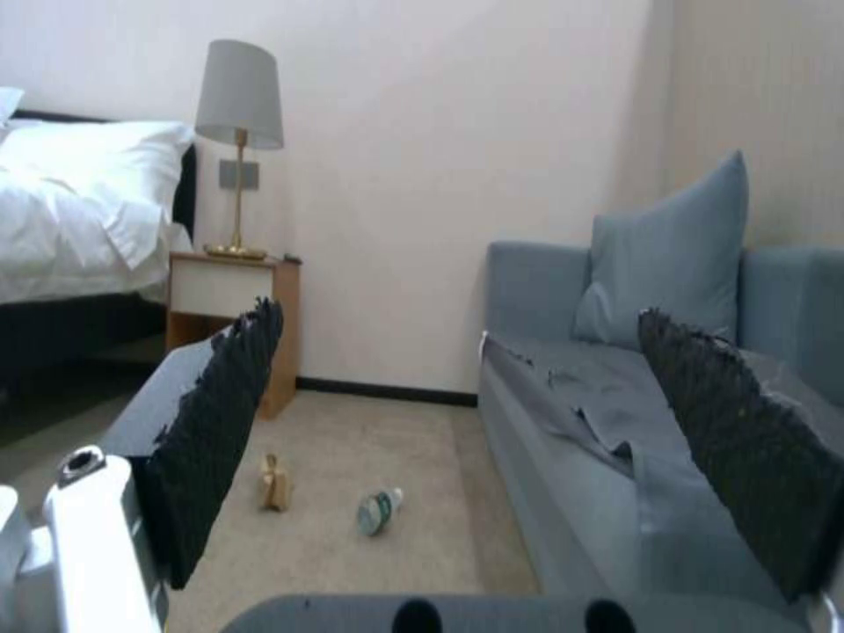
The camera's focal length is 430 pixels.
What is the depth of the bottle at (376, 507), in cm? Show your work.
Real span ≈ 8.1 cm
Edge pixels: (364, 499), (391, 518)
Apparent span = √((391 - 364)² + (518 - 499)²) = 33 px
Distance from the camera = focal length × real span / apparent span = 430 × 8.1 / 33 = 105.5 cm
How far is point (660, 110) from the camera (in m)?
1.928
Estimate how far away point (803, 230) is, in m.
1.224
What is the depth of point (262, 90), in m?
1.590
